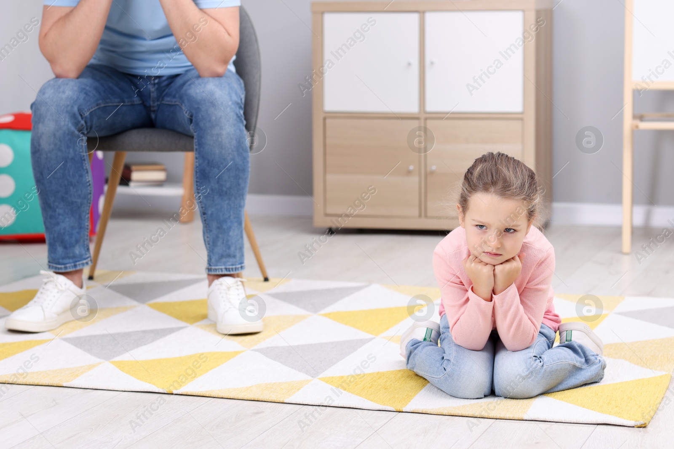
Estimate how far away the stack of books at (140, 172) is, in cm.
589.4
